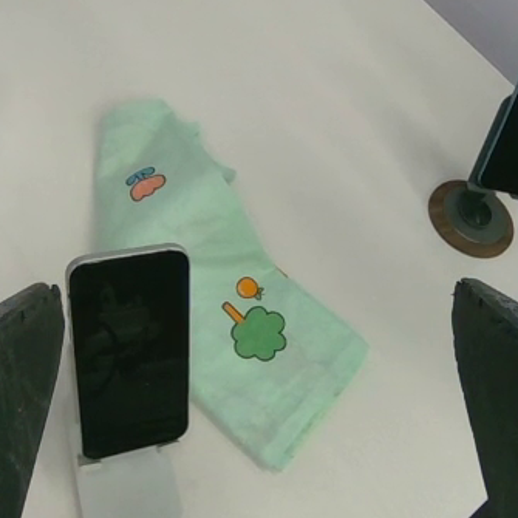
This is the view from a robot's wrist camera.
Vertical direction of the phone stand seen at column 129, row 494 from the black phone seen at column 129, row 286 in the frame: down
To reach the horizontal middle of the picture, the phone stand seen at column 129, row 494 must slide right.
